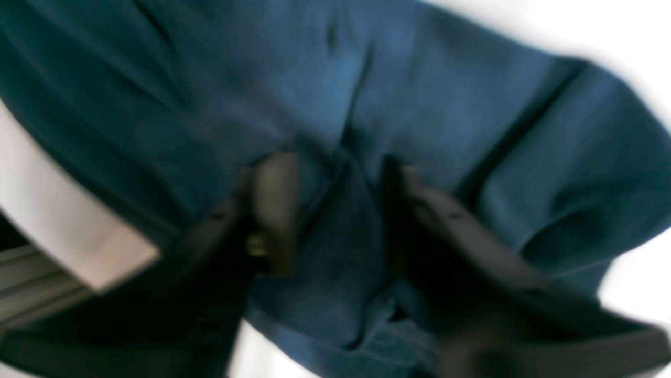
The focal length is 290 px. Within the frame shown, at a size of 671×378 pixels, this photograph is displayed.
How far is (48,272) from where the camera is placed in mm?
227

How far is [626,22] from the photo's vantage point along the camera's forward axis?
0.138m

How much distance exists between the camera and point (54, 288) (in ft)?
0.736

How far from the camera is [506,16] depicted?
147 mm

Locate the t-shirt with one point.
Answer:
(420,94)

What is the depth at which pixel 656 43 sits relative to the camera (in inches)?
5.37
